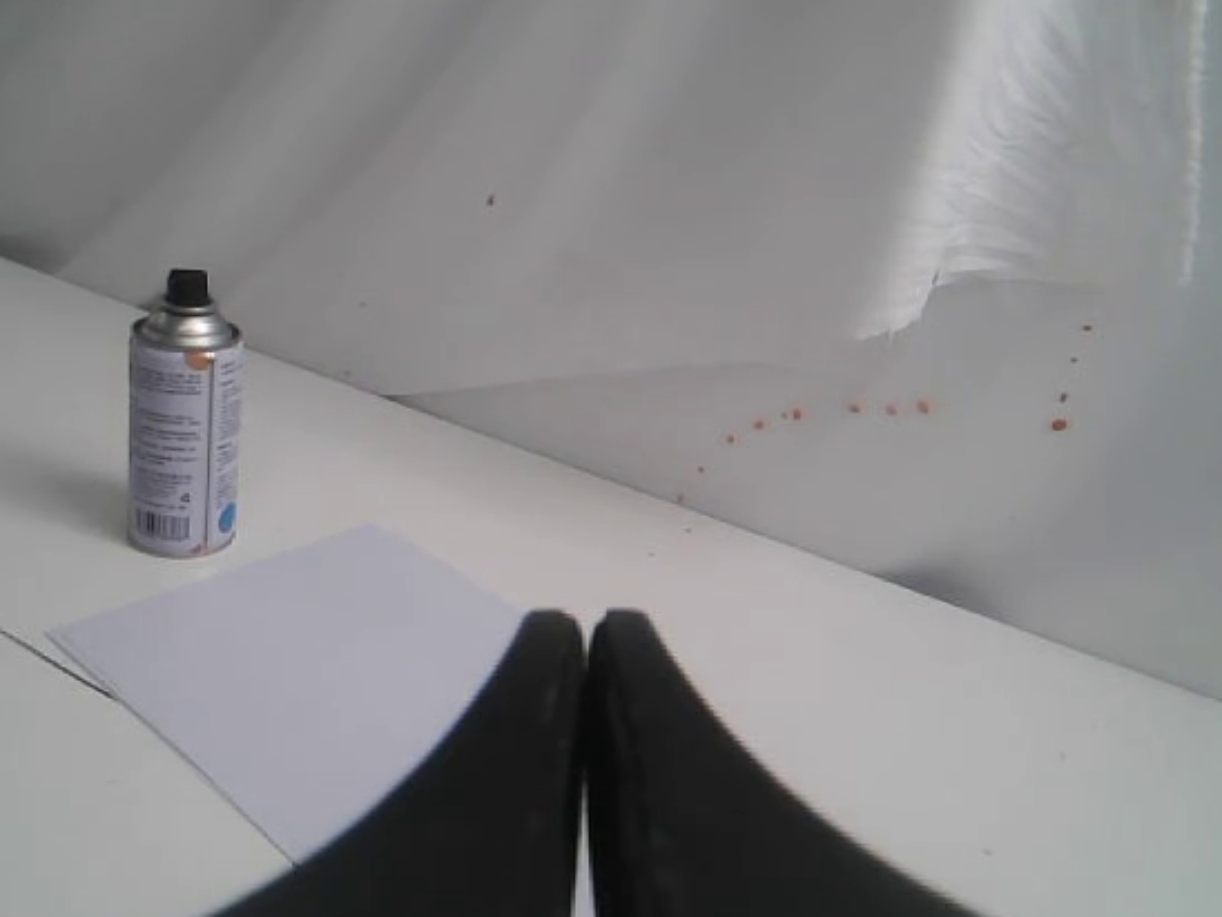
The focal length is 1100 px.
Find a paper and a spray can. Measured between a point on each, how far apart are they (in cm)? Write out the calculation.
Paper: at (306, 674), depth ~ 55.0 cm
Spray can: at (186, 351), depth ~ 57.8 cm
Difference in the image plane ~ 17.8 cm
Depth difference = 57.8 - 55.0 = 2.8 cm
Distance = sqrt(difference in the image plane**2 + depth difference**2) = sqrt(17.8**2 + 2.8**2) = 18.0 cm
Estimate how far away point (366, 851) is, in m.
0.07
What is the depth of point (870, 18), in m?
0.61
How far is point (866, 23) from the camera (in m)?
0.61
